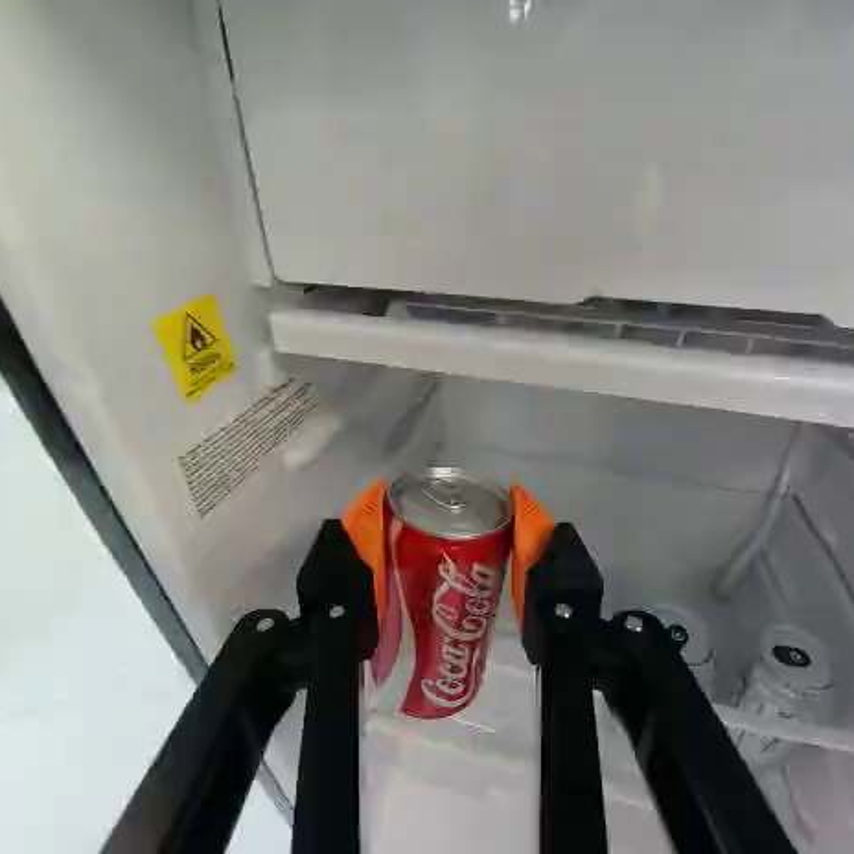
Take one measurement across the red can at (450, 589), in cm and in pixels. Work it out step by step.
True size ≈ 10.5 cm
Opposite edges: (449, 468), (453, 712)
Apparent size = √((453 - 449)² + (712 - 468)²) = 244 px
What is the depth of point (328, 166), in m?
0.150
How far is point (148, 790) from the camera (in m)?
0.082
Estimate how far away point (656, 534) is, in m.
0.524
